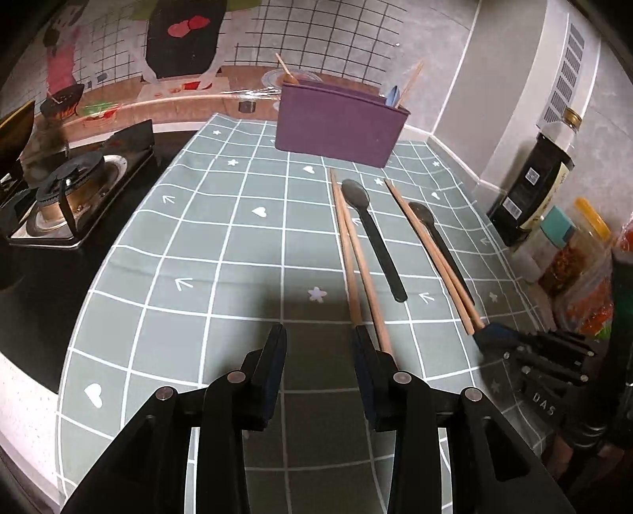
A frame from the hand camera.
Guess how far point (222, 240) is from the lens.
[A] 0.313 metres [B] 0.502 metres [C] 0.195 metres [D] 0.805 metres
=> [C]
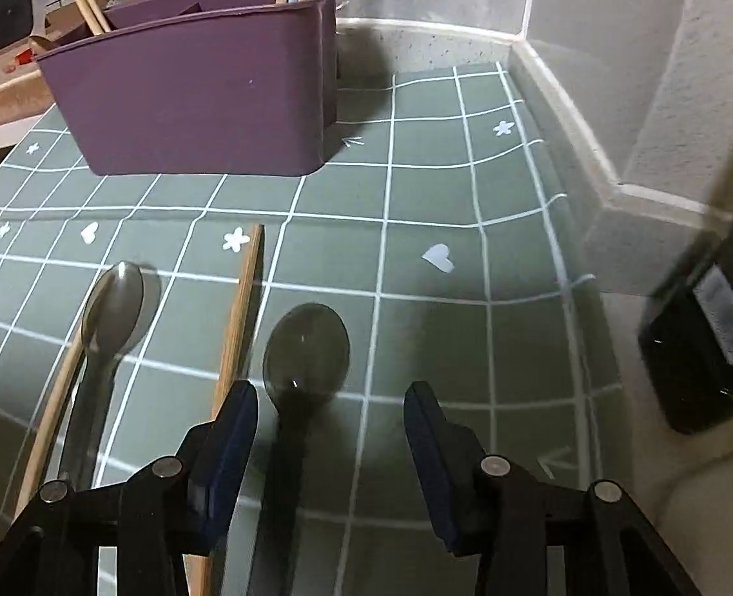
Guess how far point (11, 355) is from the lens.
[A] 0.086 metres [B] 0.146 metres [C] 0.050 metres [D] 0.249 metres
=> [B]
